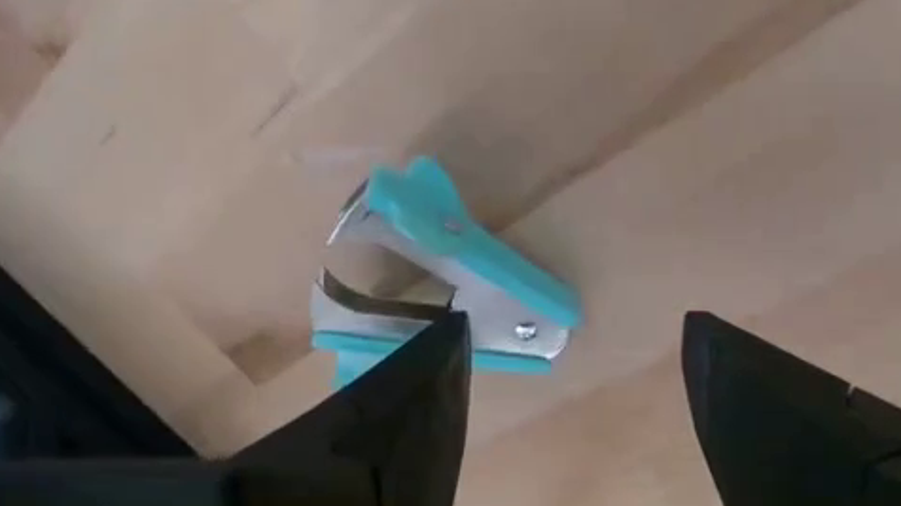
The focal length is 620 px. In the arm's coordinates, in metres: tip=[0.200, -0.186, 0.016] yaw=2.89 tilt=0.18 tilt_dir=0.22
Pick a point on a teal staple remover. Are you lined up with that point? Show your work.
Teal staple remover: at (451, 277)
Going straight down, the gripper lands at: (594, 259)
Error right in the picture ≈ -0.028 m
Error up in the picture ≈ 0.002 m
Picture right, in the arm's axes = (cos(yaw), sin(yaw)) = (cos(2.89), sin(2.89)) = (-0.969, 0.249)
Picture up, in the arm's axes = (-sin(yaw), cos(yaw)) = (-0.249, -0.969)
Move = error right * picture right + error up * picture up = -0.028 * (-0.969, 0.249) + 0.002 * (-0.249, -0.969) = (0.027, -0.009) m
Target = tip + move = (0.200, -0.186) + (0.027, -0.009) = (0.227, -0.195) m
Length of the move = sqrt(0.027^2 + (-0.009)^2) = 0.028 m
Lined up (within 0.02 m)? 0.028 >= 0.02, so no
